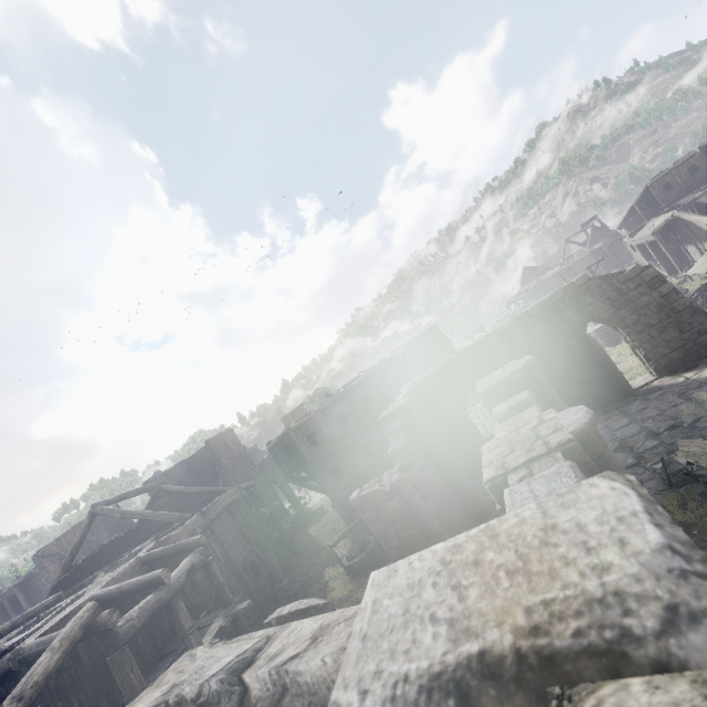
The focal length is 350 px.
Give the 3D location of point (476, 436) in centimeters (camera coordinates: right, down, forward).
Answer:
(682, 462, 1956)

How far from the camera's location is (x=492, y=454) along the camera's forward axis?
5418 mm

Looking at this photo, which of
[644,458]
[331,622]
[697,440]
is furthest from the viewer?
[644,458]

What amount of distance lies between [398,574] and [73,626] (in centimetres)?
1156

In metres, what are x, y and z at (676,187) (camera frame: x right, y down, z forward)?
(35.48, -18.25, 38.81)

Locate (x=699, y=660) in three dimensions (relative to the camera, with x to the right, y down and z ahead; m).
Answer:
(0.37, 0.32, 0.37)

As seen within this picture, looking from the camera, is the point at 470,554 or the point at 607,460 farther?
the point at 607,460

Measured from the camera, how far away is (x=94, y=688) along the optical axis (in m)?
9.65

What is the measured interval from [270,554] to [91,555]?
10699 millimetres

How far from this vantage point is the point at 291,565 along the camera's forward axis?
22.7 metres

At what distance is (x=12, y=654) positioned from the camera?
8.71 m

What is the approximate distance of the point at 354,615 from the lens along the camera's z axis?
0.87 meters

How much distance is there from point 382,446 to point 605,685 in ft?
80.7

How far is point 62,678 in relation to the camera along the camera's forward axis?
30.1 feet

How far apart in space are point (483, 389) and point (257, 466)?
97.7ft

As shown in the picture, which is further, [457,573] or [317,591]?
[317,591]

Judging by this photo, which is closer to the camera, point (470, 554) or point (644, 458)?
point (470, 554)

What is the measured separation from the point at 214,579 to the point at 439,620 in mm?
15443

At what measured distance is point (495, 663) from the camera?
1.62 ft

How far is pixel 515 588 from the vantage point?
0.59 metres

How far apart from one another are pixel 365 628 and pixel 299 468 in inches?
1052

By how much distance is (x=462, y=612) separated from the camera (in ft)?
2.00

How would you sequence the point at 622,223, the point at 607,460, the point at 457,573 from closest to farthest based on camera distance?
the point at 457,573 → the point at 607,460 → the point at 622,223
